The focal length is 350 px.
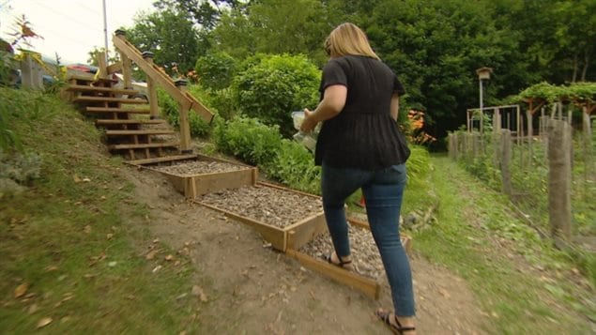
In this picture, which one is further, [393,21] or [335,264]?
[393,21]

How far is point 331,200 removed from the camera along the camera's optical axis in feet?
7.05

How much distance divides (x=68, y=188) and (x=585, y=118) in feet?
22.6

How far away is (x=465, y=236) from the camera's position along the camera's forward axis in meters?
4.15

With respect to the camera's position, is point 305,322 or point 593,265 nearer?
point 305,322

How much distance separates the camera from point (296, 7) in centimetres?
1256

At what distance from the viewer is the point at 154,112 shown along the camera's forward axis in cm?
527

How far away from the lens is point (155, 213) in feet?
9.58

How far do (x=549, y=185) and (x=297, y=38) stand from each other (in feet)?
34.2

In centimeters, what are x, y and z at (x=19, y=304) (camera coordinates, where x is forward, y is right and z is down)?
(179, -144, 71)

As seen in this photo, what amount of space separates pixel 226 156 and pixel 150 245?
103 inches

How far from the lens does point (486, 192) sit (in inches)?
258

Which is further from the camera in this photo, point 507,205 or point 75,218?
point 507,205

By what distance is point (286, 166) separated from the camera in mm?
4500

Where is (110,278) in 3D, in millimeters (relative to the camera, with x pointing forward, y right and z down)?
(2094, -1133, 668)

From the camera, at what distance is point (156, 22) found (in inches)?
1232

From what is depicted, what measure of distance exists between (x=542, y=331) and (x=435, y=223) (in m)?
2.27

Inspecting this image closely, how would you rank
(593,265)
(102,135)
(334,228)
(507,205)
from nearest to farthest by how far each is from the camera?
1. (334,228)
2. (593,265)
3. (102,135)
4. (507,205)

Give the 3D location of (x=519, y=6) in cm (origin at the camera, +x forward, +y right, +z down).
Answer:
(2028, 1295, -944)

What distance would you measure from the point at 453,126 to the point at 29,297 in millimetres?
20845

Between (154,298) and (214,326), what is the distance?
399mm

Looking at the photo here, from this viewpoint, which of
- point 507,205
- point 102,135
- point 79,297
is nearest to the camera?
point 79,297

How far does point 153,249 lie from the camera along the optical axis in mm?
2453
